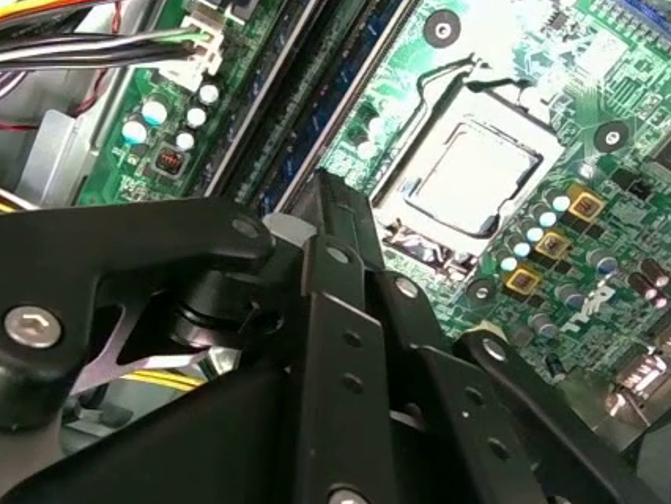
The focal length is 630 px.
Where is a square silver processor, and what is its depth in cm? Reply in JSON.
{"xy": [474, 163], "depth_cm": 21.6}
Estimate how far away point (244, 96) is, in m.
0.195
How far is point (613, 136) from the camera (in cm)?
21.8
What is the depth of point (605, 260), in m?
0.239
